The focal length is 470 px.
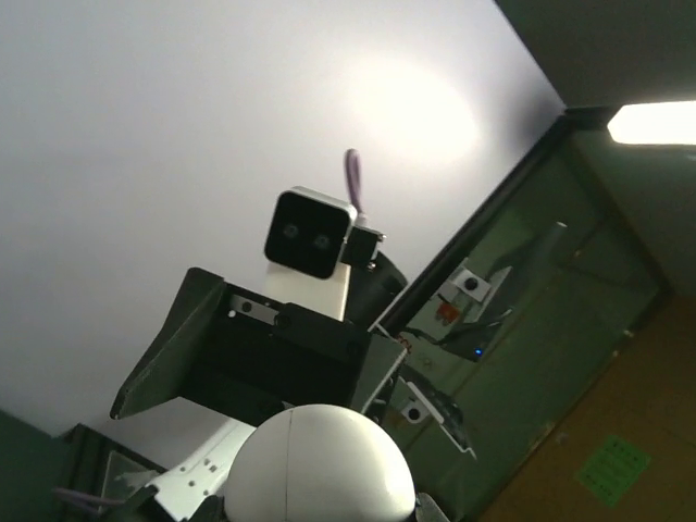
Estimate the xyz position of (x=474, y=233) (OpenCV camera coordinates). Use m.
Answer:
(0.219, -0.048, 0.840)

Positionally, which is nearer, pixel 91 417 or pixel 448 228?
pixel 91 417

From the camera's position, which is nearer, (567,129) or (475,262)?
(567,129)

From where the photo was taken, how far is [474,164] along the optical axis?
82.7cm

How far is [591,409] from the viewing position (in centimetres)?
361.1

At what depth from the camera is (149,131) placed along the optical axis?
628 millimetres

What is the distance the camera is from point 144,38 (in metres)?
0.60

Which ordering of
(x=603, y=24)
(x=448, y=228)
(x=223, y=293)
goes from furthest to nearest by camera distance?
1. (x=603, y=24)
2. (x=448, y=228)
3. (x=223, y=293)

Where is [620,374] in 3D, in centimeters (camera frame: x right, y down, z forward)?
(201.8, 84.6, 360.8)

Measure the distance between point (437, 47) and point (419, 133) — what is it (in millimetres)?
133

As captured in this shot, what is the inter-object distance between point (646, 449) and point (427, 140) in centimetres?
331.9

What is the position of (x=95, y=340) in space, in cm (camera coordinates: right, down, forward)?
(-37.1, 11.7, 66.9)

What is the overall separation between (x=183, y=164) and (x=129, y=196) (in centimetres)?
8.5

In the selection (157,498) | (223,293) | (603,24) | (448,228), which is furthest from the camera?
(603,24)

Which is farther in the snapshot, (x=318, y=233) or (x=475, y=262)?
(x=475, y=262)

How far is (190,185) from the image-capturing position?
26.19 inches

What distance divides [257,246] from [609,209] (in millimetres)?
3267

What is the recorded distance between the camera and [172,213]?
0.67 meters

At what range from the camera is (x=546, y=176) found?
3088 mm

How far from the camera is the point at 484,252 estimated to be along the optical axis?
3.06 meters

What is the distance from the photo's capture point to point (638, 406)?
11.039 ft

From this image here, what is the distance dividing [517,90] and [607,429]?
338.4 cm

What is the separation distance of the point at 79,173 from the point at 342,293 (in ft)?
1.69
